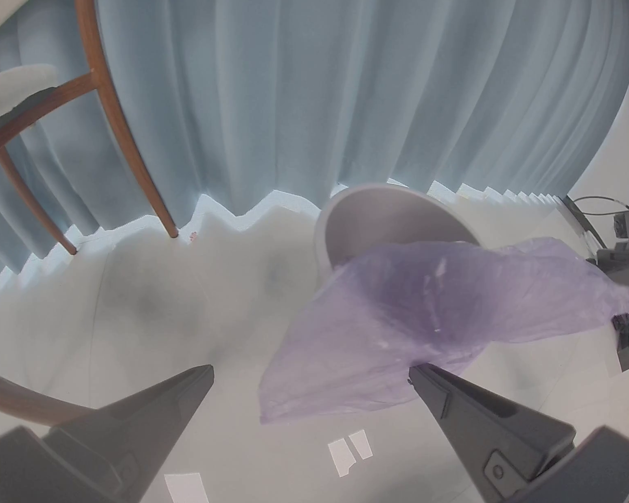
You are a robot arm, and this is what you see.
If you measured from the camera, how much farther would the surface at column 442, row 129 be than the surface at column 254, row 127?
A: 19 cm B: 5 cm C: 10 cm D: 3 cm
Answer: C
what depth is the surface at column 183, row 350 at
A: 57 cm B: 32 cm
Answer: B
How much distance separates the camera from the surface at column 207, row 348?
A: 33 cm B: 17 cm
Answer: A
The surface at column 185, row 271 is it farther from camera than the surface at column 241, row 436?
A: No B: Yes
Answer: B
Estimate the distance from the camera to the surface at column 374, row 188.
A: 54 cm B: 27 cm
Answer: B
